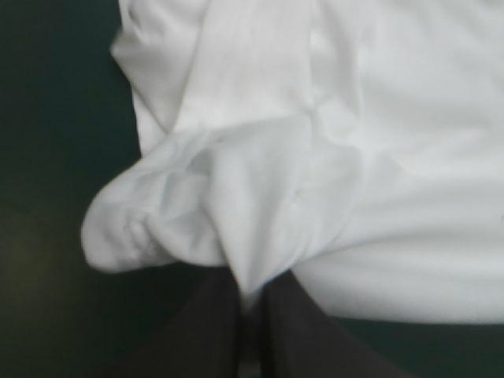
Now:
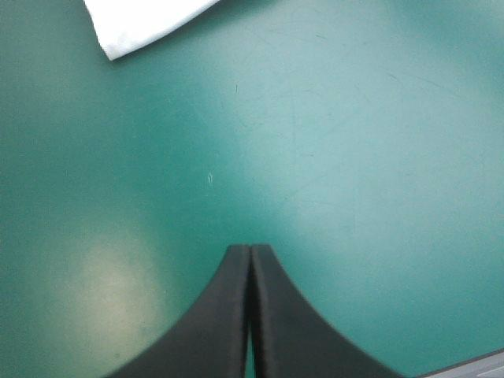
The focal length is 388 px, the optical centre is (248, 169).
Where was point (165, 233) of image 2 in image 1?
out of view
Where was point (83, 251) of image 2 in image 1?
out of view
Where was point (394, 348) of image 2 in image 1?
out of view
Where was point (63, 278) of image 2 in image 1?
out of view
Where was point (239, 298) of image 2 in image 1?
on the gripper
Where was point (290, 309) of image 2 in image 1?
on the gripper
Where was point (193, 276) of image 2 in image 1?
out of view
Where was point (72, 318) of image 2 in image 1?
out of view
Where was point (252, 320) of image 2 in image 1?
on the gripper
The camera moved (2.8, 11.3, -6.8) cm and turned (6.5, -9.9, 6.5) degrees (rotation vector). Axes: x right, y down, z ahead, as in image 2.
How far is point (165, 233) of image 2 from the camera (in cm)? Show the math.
Same point in image 1: out of view, so can't triangulate
Depth ≈ 27.3 cm
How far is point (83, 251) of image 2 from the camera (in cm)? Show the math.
Same point in image 1: out of view, so can't triangulate
Depth ≈ 27.3 cm
